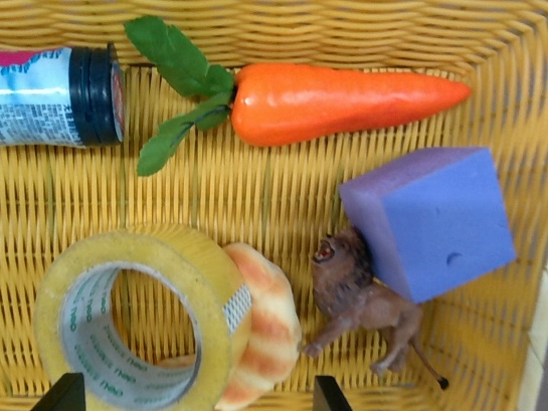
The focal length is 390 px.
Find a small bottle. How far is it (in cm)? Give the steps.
Location: (25, 95)
Edges: (27, 50), (27, 144)
Apparent size = 144 - 50 = 94 px
Physical size ≈ 4.3 cm
Depth = focal length × physical size / apparent size = 390 × 4.3 / 94 = 17.8 cm
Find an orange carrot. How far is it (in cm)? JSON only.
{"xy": [346, 101], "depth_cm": 20.5}
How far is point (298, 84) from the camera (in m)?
0.199
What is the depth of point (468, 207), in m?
0.192
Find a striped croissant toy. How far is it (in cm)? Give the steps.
Location: (267, 332)
Edges: (257, 397), (264, 256)
Apparent size = √((264 - 257)² + (397 - 256)²) = 141 px
Physical size ≈ 9.0 cm
Depth = focal length × physical size / apparent size = 390 × 9.0 / 141 = 24.9 cm
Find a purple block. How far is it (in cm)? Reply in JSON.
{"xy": [432, 222], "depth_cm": 19.3}
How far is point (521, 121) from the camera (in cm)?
20.9
